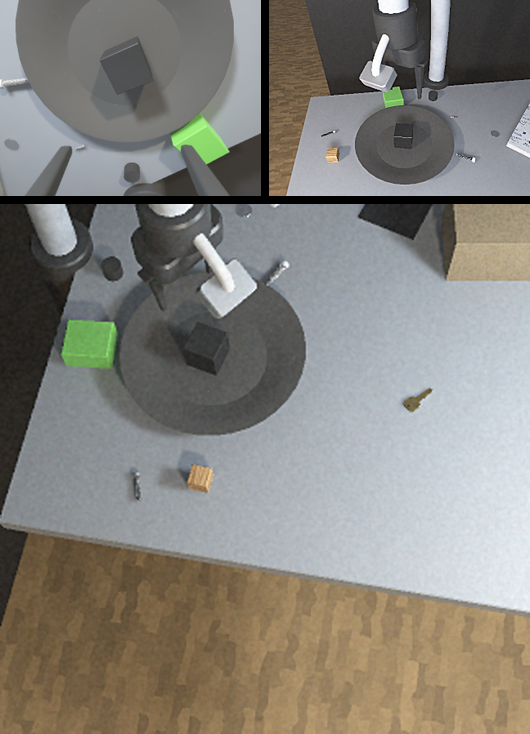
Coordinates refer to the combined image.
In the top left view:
forward end effector travel left to the bolt located at (12, 82) (centimetres): 15.9
finger-to-coin located at (11, 144) gap (centimetres): 29.3
the cap located at (131, 172) target offset from the fingertips (centimetres; positive means left and up and forward): (-0.9, -16.0, 15.8)
the bolt located at (12, 82) offset from gripper (L/R) (centimetres; count left as positive): 15.9
